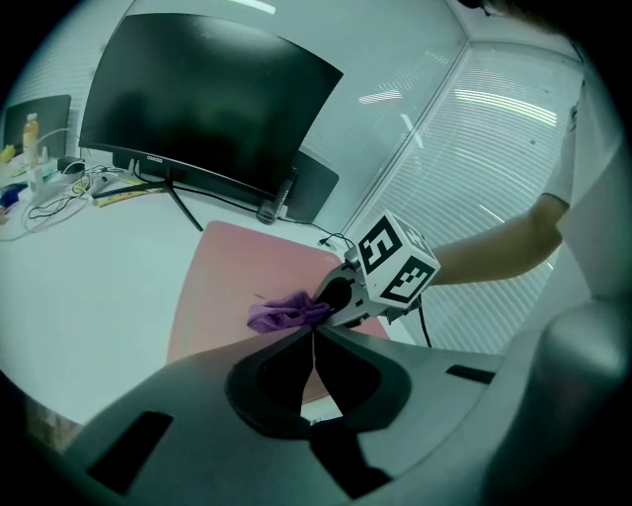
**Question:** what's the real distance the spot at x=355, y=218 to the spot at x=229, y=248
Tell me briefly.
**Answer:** 620 millimetres

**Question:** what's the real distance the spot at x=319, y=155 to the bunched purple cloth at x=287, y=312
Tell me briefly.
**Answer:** 559 millimetres

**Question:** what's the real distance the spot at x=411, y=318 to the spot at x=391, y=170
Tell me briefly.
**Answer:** 656 millimetres

